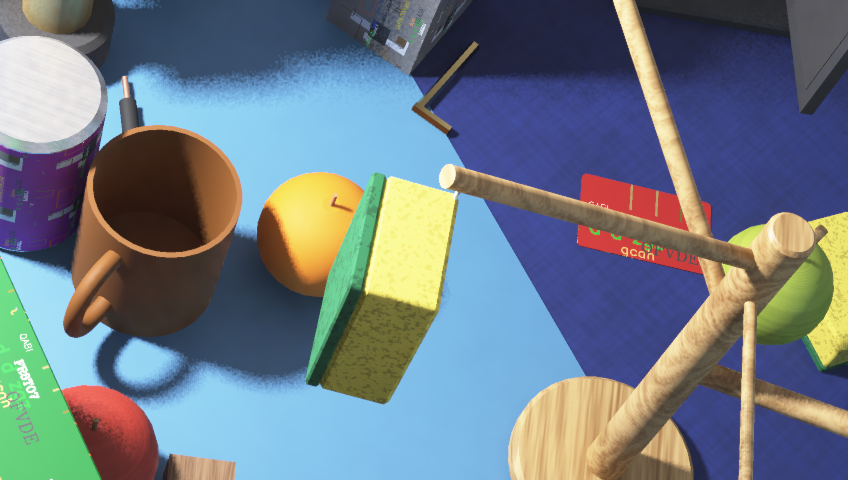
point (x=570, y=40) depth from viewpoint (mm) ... 1220
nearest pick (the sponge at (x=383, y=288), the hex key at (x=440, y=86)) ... sponge
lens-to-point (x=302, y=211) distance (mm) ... 1025
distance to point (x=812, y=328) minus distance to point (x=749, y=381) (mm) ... 162
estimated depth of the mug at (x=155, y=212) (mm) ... 1068
